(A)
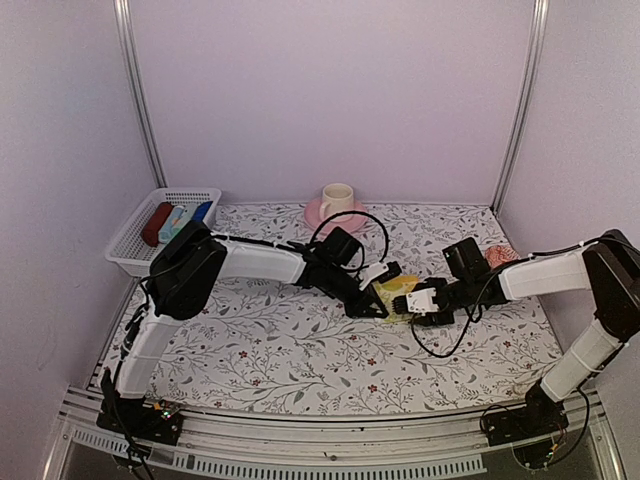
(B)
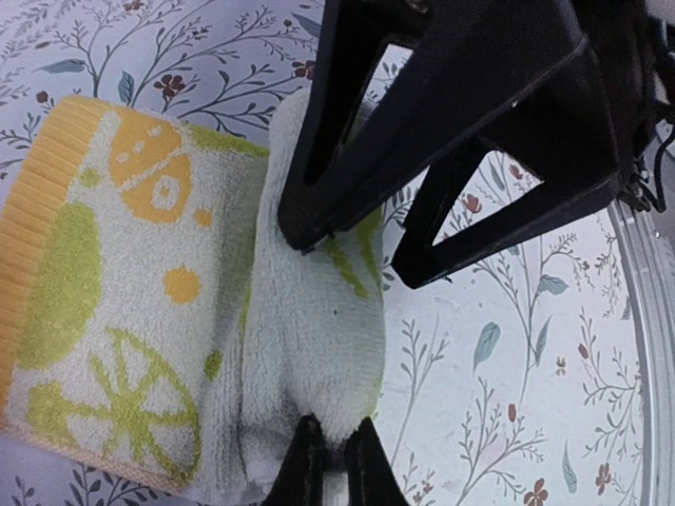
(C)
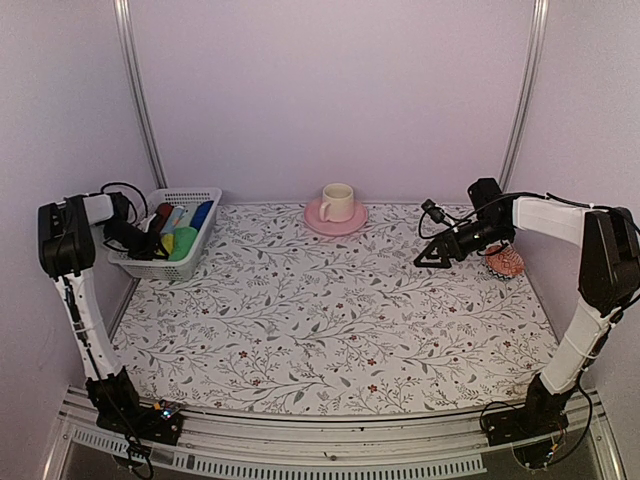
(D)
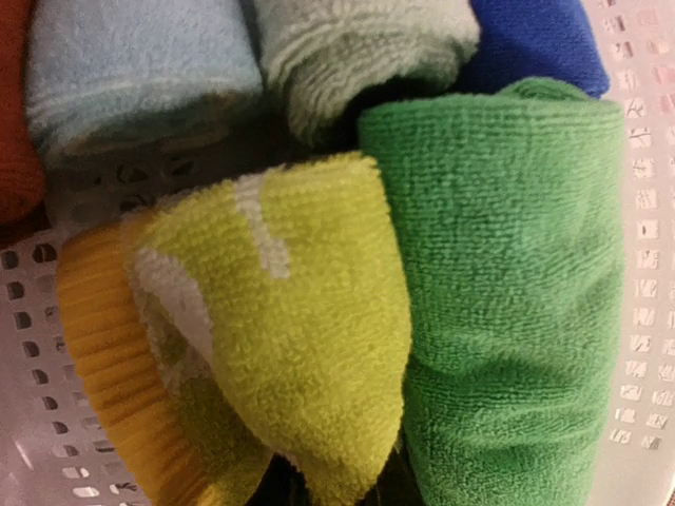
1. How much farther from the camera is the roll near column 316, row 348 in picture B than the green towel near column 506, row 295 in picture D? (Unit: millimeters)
21
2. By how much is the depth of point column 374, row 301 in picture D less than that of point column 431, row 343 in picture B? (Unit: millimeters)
77
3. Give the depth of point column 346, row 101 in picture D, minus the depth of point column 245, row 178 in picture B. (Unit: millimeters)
-56
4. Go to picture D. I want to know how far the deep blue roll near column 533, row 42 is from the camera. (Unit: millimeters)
69
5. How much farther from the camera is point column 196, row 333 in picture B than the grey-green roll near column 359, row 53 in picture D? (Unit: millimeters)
43
